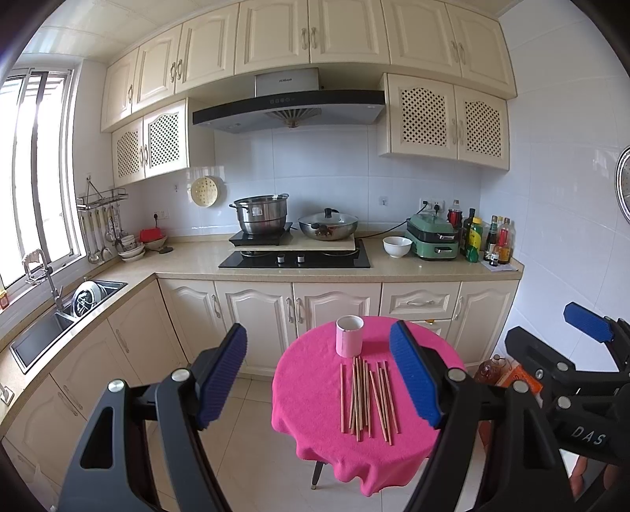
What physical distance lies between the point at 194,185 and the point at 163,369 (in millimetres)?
1232

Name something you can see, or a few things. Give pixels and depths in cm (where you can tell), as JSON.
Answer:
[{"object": "sink", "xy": [59, 315]}, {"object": "pink cup", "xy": [349, 336], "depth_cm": 67.0}, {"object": "steel pot", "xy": [262, 215], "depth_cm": 120.1}, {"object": "wok", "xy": [329, 227], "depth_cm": 114.8}, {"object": "pink cloth", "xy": [311, 398], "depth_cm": 56.2}, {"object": "kitchen counter", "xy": [189, 256], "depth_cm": 137.3}]

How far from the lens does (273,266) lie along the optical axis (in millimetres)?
1181

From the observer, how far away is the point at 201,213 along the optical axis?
1.619m

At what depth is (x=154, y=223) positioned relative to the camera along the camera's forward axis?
1673 millimetres

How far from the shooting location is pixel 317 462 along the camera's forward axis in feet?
2.716

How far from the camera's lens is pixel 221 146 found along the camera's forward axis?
1.424 m

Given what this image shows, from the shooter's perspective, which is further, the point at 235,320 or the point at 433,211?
the point at 433,211

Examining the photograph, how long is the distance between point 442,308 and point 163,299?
1551 millimetres

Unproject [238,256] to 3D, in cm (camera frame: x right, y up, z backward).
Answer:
(-44.6, 4.1, -133.0)

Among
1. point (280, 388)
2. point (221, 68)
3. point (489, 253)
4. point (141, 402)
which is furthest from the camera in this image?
point (489, 253)

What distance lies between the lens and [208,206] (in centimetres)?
153.7

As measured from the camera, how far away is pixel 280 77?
912 millimetres

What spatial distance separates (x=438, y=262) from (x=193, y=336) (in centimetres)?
148.3

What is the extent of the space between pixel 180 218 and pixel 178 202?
0.125m

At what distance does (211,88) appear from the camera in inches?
38.41

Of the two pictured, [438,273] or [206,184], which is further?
[206,184]

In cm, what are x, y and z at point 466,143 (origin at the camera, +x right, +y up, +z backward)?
(79.8, 64.0, -99.8)
